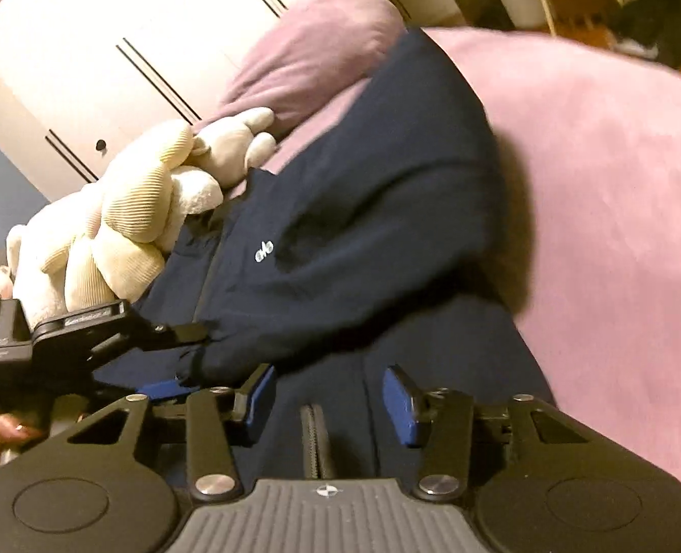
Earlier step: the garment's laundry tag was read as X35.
> What is the depth value of the spot at column 494, row 334? Roughly is fine. Use a full sentence.
The spot at column 494, row 334 appears at a camera distance of 155 mm.
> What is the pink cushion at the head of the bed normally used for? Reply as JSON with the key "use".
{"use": "resting the head on"}
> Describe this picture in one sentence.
A dark navy garment lies partly folded on a pink bed beside pale plush toys, with black gripper parts in the foreground.
> What is the distance between the camera and the purple pillow @ column 316, row 52? Roughly is fine. Use a full sentence.
The distance from the camera to the purple pillow @ column 316, row 52 is 703 mm.
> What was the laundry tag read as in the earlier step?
The laundry tag was read as X35.
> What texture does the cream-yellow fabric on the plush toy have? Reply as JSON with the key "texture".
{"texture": "ribbed"}
> Quick check: how far is the spot at column 98, row 290 from the purple pillow @ column 316, row 52? Roughly is fine. Use a full sentence.
The direct distance between the spot at column 98, row 290 and the purple pillow @ column 316, row 52 works out to 688 mm.
